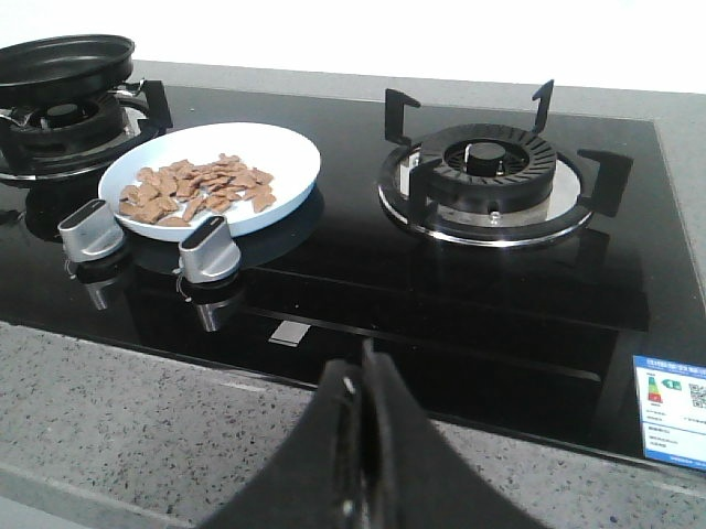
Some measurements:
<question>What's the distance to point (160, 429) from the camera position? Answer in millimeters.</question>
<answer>290 mm.</answer>
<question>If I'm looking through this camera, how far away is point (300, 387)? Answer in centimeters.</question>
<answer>30.5 cm.</answer>
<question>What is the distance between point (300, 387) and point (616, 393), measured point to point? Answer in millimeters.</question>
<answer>168 mm.</answer>
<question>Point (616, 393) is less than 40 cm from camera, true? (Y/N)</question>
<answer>Y.</answer>
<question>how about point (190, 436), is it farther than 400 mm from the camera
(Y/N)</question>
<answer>N.</answer>
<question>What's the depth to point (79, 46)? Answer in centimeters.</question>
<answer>59.8 cm.</answer>
